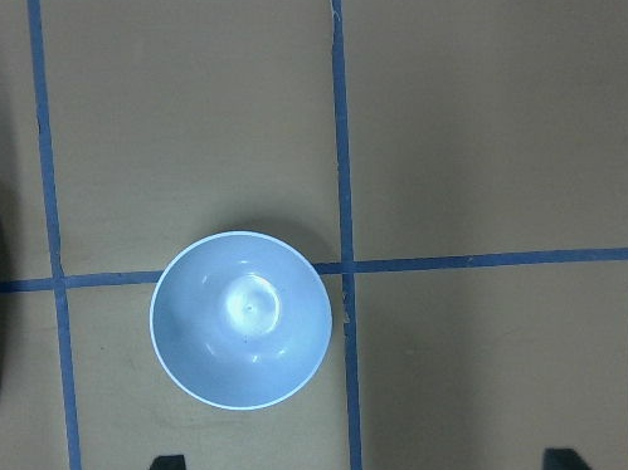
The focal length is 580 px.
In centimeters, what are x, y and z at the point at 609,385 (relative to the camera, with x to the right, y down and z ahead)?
(24.7, 12.6, 48.2)

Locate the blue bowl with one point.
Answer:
(244, 323)

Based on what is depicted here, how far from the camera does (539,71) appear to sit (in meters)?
0.469

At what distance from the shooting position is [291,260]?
45.3 centimetres

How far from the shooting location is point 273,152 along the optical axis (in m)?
0.477

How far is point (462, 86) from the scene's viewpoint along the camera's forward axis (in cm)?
47.0

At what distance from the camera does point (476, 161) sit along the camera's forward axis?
47.4 cm

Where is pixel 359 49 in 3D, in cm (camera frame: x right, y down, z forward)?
(3.6, -14.7, 47.0)

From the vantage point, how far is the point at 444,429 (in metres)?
0.488

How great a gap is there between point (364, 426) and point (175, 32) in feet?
1.179

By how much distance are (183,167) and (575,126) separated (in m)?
0.318

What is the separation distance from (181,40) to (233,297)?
21.0 centimetres

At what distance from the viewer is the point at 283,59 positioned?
0.471 meters

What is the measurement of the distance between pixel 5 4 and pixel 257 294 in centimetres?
30.7

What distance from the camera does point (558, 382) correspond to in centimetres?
48.3
